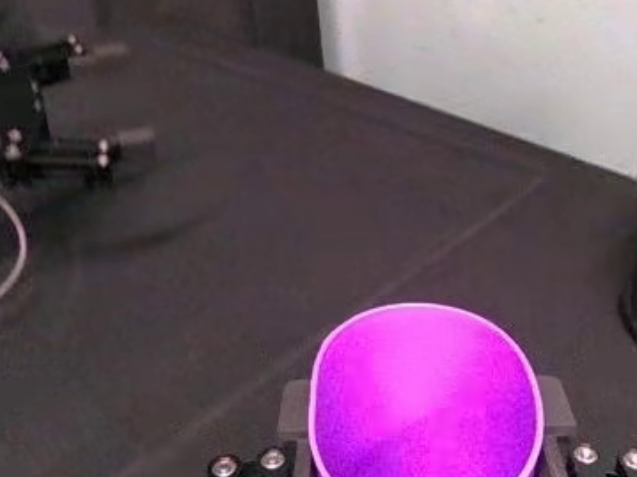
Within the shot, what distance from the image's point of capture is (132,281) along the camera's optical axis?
1.375 ft

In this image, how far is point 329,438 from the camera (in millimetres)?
166

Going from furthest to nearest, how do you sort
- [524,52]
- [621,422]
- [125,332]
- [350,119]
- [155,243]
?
[524,52] → [350,119] → [155,243] → [125,332] → [621,422]

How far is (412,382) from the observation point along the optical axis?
0.567 ft

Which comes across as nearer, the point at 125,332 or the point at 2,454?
the point at 2,454

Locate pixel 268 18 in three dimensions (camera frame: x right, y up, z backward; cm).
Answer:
(-6.7, 29.9, -93.5)

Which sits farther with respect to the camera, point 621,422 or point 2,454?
point 2,454

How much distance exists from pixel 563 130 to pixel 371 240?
0.476 meters

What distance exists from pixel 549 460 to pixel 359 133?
430 mm

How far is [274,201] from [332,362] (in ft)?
1.057

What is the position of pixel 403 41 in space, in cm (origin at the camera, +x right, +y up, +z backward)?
(12.1, 27.9, -96.5)

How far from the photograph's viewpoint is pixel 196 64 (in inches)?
28.24

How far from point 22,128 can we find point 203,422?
17.3 cm

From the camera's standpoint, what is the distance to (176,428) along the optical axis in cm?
32.5

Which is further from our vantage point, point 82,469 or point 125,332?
point 125,332

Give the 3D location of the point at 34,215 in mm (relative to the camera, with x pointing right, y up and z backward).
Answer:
(-193, 17, -491)

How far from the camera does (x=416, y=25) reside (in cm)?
93.2

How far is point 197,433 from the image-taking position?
1.056 ft

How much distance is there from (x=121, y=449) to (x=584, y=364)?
0.215 m

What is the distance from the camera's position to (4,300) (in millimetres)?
415

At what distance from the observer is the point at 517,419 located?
0.518 ft

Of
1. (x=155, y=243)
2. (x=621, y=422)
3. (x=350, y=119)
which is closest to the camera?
(x=621, y=422)

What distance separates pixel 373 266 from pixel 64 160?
177 mm
